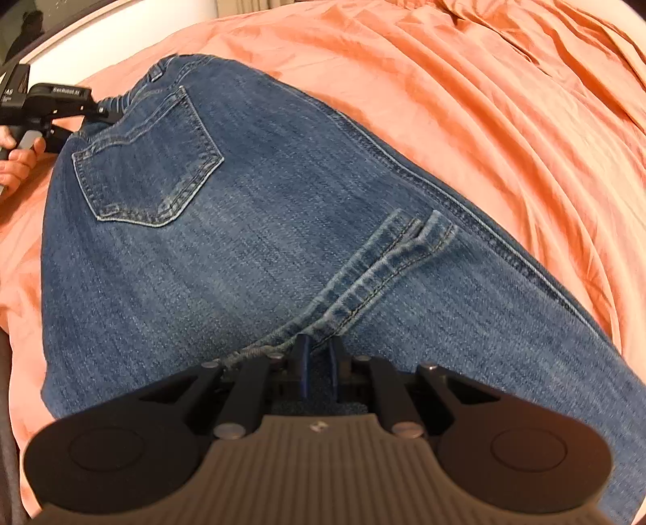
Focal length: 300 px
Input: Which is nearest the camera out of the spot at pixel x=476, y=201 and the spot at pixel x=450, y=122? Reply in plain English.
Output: When the spot at pixel x=476, y=201 and the spot at pixel x=450, y=122 are compared by distance to the camera, the closer is the spot at pixel x=476, y=201.
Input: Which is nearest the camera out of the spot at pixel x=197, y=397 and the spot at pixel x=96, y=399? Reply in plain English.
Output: When the spot at pixel x=197, y=397 and the spot at pixel x=96, y=399 are compared by distance to the camera, the closer is the spot at pixel x=197, y=397.
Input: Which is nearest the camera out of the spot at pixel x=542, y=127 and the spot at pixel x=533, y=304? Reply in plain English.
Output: When the spot at pixel x=542, y=127 and the spot at pixel x=533, y=304 are compared by distance to the camera, the closer is the spot at pixel x=533, y=304.
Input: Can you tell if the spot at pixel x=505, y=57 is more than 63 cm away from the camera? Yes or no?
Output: no
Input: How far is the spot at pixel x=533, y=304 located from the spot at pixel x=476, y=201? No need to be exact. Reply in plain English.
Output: The direct distance between the spot at pixel x=533, y=304 and the spot at pixel x=476, y=201 works out to 8 cm.
